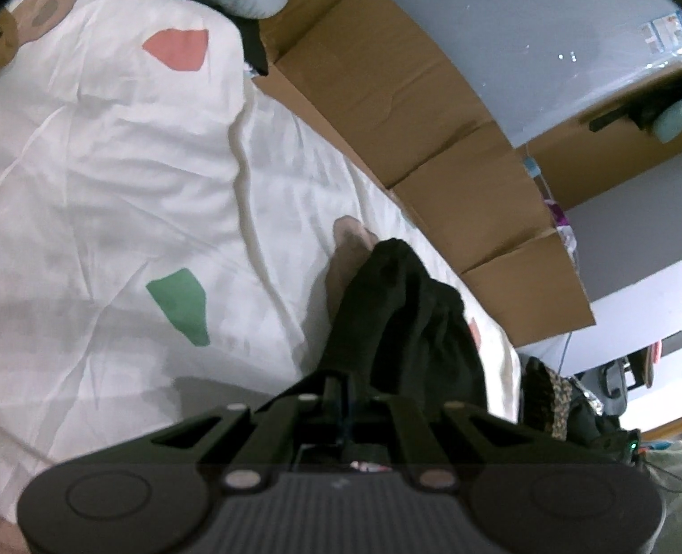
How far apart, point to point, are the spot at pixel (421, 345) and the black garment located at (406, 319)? Around 4.5 cm.
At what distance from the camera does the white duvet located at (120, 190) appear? Around 19.1 cm.
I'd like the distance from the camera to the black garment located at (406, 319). Around 31.8 cm.
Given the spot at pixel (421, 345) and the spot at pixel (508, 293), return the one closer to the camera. The spot at pixel (421, 345).
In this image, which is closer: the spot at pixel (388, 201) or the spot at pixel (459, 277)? The spot at pixel (388, 201).
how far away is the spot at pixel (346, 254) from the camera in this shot Around 35.3 cm.
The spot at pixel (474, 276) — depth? Around 59.1 cm.
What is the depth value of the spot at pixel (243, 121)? Around 31.0 cm.
